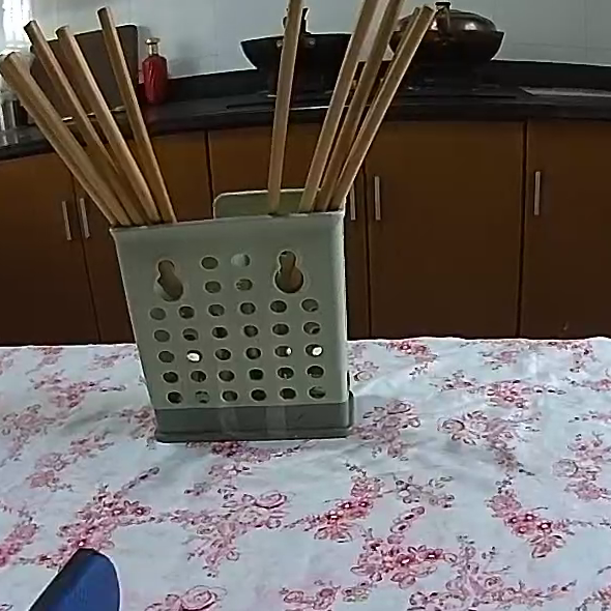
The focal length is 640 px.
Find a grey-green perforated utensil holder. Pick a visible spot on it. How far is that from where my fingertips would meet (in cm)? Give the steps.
Where the fingertips would meet: pixel (390, 542), depth ≈ 12.9 cm
Grey-green perforated utensil holder: pixel (233, 298), depth ≈ 35.2 cm
Ahead = object depth − fingertip depth = 35.2 − 12.9 = 22.3 cm
Right of the fingertips ≈ -8.6 cm
Down from the fingertips ≈ -7.5 cm
Distance = √(ahead² + right² + down²) = √(22.3² + (-8.6)² + (-7.5)²) = 25.0 cm
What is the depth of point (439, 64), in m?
1.549
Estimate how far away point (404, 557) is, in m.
0.297
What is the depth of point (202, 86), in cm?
185.5
